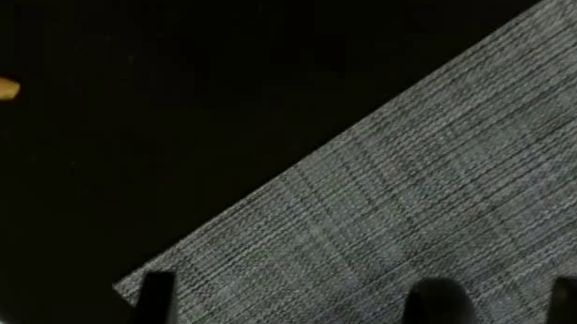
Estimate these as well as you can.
[request] How far off is pixel (x=267, y=267) from whoever took this picture?
A) 17 centimetres B) 34 centimetres
[reply] B)
[request] How far do you reckon pixel (x=433, y=23) is from pixel (x=369, y=77)? No need to be exact.
[reply] 3 centimetres
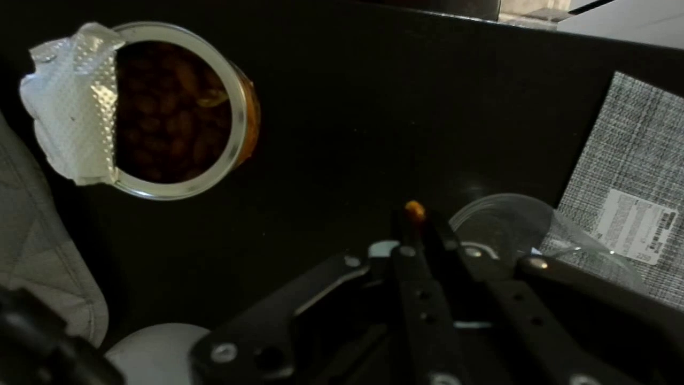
[request] How far off is the black rectangular table located at (x=331, y=113) from whoever took this picture?
A) 26 centimetres B) 16 centimetres C) 73 centimetres D) 43 centimetres
[reply] A)
[request] How far do you reckon pixel (x=239, y=94) is from pixel (x=39, y=112)?
A) 13 centimetres B) 9 centimetres
[reply] B)
